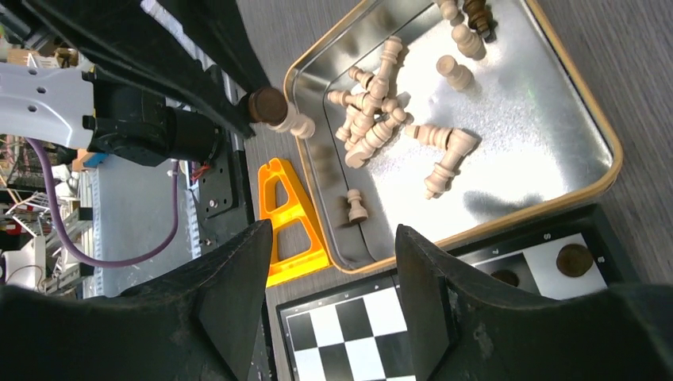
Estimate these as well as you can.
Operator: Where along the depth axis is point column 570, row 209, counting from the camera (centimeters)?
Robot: Approximately 20cm.
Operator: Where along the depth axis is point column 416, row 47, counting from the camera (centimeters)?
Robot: Approximately 28cm.
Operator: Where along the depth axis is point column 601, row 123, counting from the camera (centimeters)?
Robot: Approximately 16cm.
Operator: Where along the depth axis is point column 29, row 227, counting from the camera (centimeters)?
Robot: Approximately 284cm.
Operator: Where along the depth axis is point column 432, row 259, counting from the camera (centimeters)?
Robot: Approximately 10cm.
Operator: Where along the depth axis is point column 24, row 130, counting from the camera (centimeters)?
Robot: Approximately 30cm.
